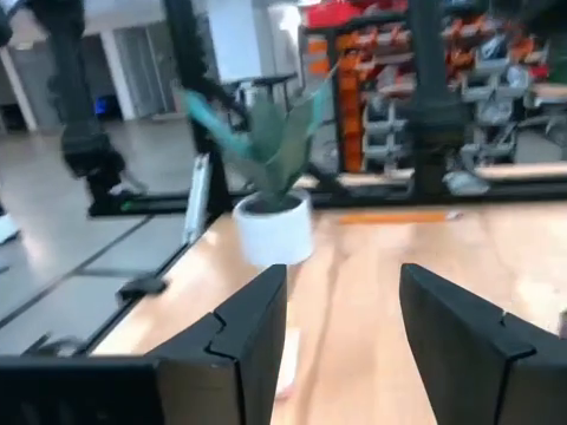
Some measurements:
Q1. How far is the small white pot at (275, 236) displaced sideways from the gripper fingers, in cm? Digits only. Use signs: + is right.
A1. -4.7

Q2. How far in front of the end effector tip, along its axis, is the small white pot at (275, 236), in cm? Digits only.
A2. 33.2

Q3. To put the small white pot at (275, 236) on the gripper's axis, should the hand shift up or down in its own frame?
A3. down

